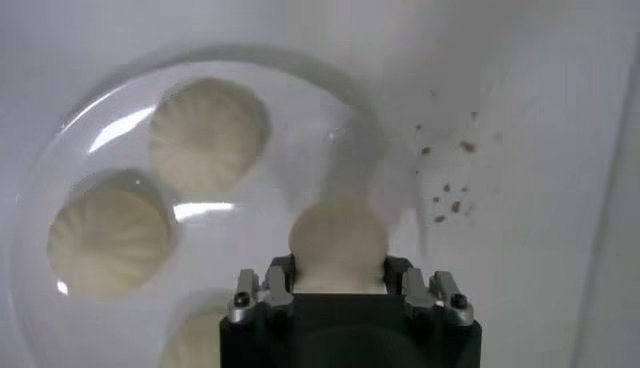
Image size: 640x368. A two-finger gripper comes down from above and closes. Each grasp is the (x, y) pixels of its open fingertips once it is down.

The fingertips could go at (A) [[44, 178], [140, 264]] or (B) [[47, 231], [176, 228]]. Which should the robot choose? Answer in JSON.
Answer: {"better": "B", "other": "finger_hits_object"}

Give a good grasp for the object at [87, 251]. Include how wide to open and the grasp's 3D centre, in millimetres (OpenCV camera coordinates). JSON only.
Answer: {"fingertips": [[67, 194], [158, 278]], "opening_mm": 90, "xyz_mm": [-159, 38, 251]}

